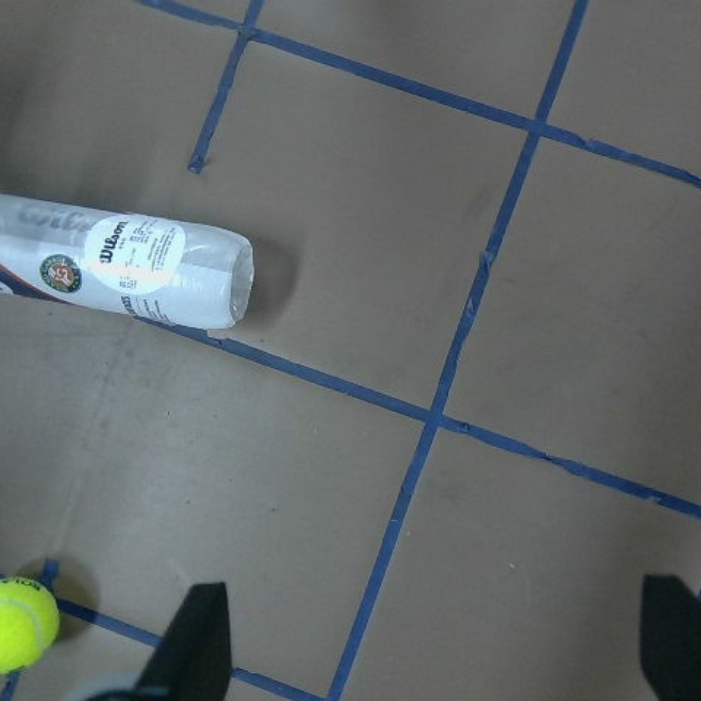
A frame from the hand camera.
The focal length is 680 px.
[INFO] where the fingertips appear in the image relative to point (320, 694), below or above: Above
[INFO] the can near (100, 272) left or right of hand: Left
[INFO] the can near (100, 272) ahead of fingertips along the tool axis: 0.31 meters
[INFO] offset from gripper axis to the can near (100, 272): Left by 0.21 meters; up by 0.08 meters
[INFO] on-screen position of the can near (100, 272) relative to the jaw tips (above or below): Above
